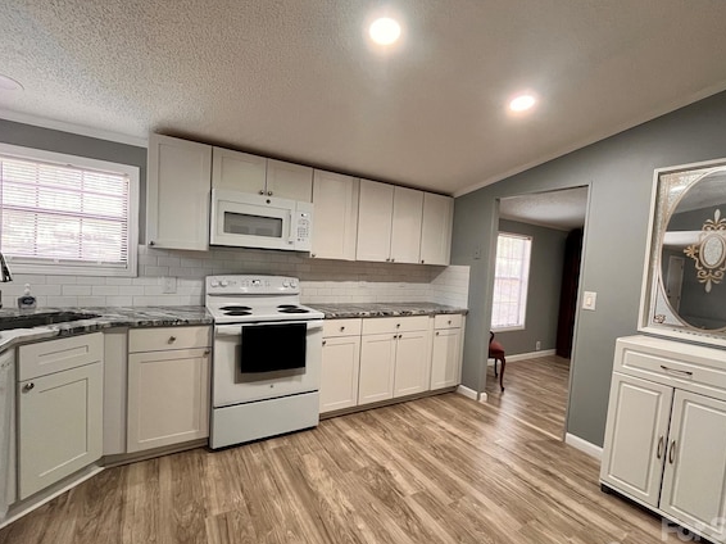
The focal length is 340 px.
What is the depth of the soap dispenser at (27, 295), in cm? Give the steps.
Opposite edges: (26, 283), (26, 310)
Real size ≈ 18.0 cm
Size in pixels = 310 - 283 = 27 px
Distance from the camera = focal length * real size / size in pixels = 340 * 18.0 / 27 = 226.7 cm
